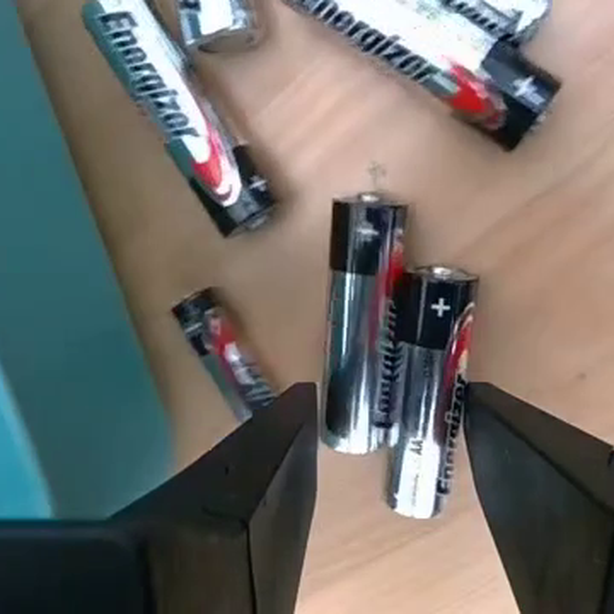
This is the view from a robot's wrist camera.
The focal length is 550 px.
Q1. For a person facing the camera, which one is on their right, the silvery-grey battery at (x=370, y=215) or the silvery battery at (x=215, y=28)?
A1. the silvery battery

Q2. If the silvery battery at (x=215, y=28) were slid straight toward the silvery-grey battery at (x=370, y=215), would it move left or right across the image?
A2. right

